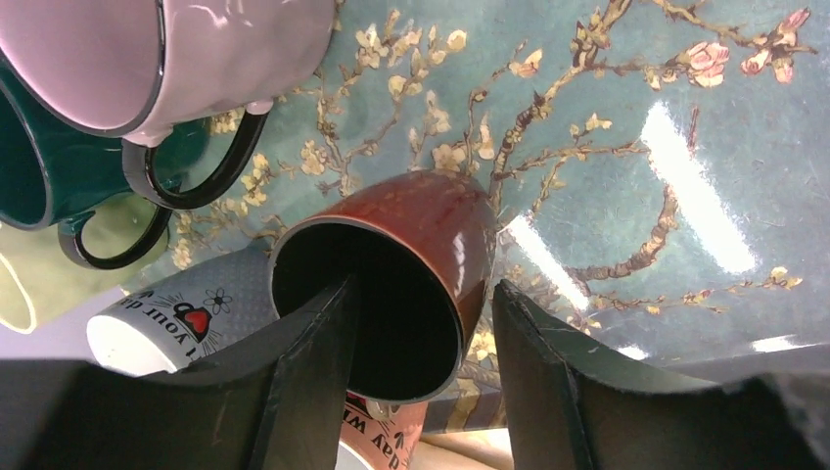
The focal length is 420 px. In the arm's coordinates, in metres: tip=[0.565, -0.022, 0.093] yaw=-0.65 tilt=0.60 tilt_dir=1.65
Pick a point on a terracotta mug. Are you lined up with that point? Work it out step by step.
Terracotta mug: pixel (404, 234)
Going straight down, the gripper lands at: (475, 227)
Gap right in the picture: about 0.007 m, after correcting for the viewing angle (in raw pixels, the point is left of the landing spot)
Gap up in the picture: about 0.034 m
Picture right, in the arm's axes = (cos(yaw), sin(yaw)) = (cos(-0.65), sin(-0.65)) = (0.796, -0.605)
Picture up, in the arm's axes = (-sin(yaw), cos(yaw)) = (0.605, 0.796)
Move = gap right * picture right + gap up * picture up = 0.007 * (0.796, -0.605) + 0.034 * (0.605, 0.796) = (0.026, 0.023) m
Target = tip + move = (0.565, -0.022) + (0.026, 0.023) = (0.591, 0.001) m
Distance to move = sqrt(0.026^2 + 0.023^2) = 0.035 m
Lined up (within 0.02 m)? 0.035 >= 0.02, so no
